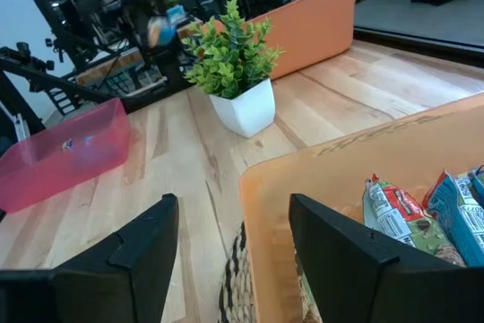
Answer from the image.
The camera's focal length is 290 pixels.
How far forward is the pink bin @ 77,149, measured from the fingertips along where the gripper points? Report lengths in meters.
roughly 0.350 m

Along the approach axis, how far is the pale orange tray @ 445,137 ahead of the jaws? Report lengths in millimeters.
roughly 110 mm

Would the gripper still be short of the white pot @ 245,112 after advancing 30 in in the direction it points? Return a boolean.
false

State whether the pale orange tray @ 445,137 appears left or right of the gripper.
right

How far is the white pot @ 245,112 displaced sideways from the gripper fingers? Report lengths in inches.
right: 1.2 in

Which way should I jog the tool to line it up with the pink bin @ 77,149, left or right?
left

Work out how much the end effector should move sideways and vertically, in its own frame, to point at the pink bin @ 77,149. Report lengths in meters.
left: 0.230 m, down: 0.096 m

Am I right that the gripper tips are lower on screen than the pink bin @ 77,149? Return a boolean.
true

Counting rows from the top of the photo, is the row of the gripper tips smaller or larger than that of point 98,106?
larger

